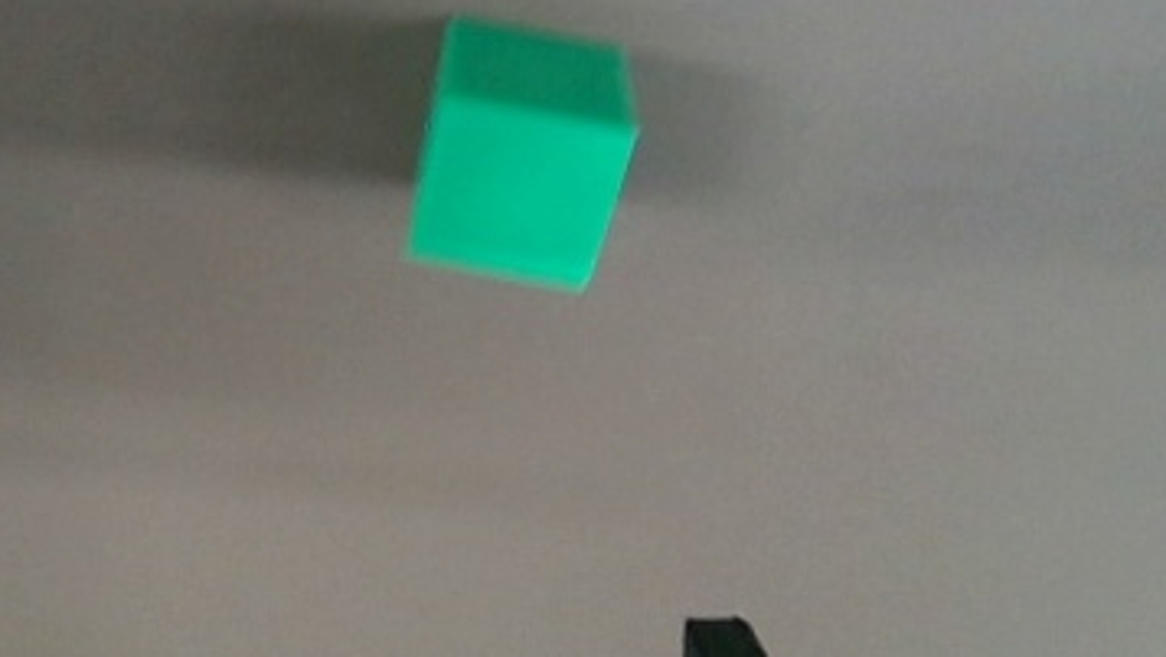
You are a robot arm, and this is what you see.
**Question:** Check whether the green cube at pixel x=520, y=155 measures more than 20 millimetres from side to side. Write 1 for yes and 0 for no.
**Answer:** 1

